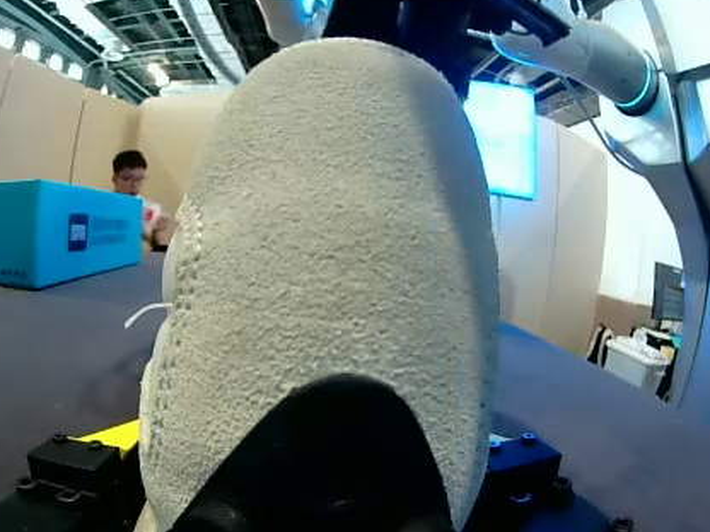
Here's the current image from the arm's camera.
Which of these is closer to the viewer: the spot at pixel <118, 444> or the spot at pixel <169, 21>? The spot at pixel <118, 444>
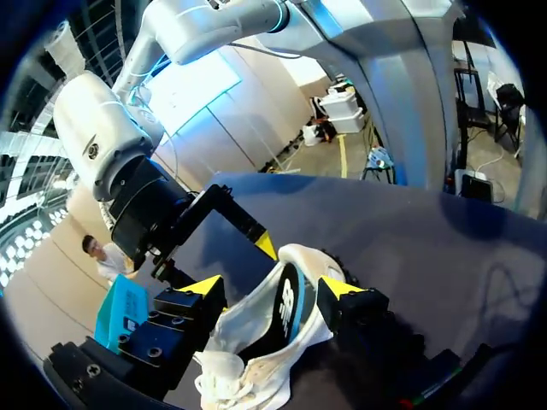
Which of these is closer to the viewer: the spot at pixel <209, 230> or the spot at pixel <403, 272>? The spot at pixel <403, 272>
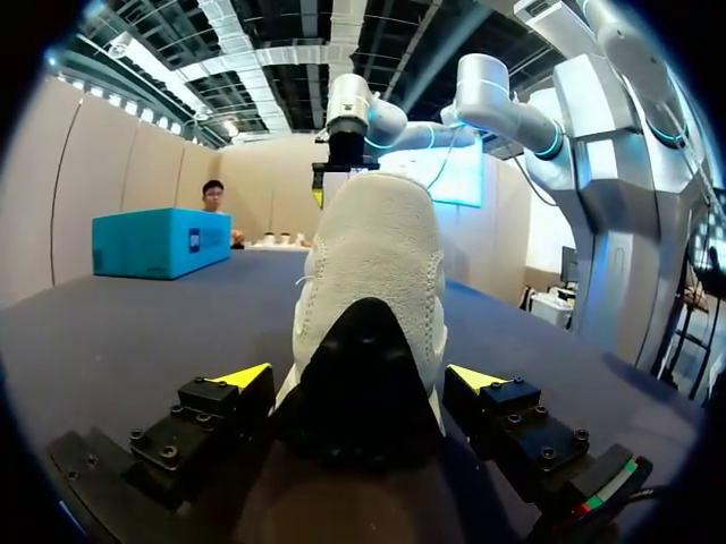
Which of these is closer to the viewer: the spot at pixel <183, 224> or the spot at pixel <280, 340>? The spot at pixel <280, 340>
